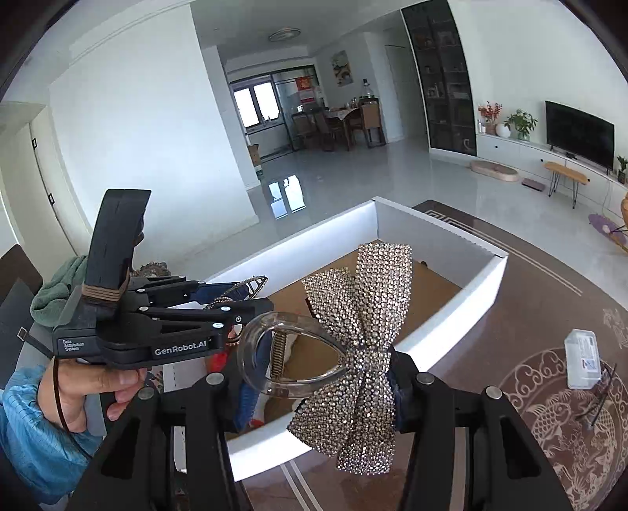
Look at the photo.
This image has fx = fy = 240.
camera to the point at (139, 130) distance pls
51.2 inches
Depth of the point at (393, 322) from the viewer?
3.8 inches
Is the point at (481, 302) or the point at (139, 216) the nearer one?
the point at (139, 216)
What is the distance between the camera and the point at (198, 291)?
8.5 inches
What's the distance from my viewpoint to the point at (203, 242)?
80.0 inches
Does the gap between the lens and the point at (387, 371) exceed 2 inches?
yep
